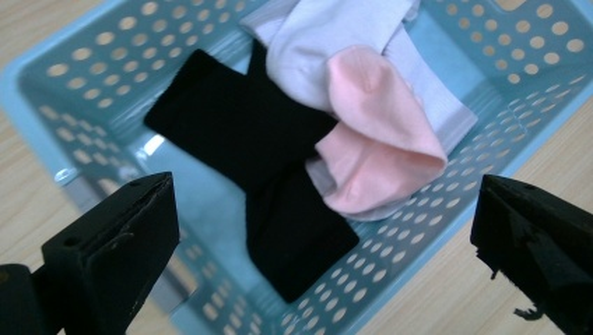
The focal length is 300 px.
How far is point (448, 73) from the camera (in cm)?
26.2
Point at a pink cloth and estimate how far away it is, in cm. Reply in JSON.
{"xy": [382, 151], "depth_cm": 20.7}
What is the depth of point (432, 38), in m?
0.264
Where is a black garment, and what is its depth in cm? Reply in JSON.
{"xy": [223, 113], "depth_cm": 22.9}
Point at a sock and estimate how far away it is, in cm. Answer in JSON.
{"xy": [330, 24], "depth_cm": 22.3}
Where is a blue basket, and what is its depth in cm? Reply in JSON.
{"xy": [509, 55], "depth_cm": 23.5}
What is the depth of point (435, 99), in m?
0.249
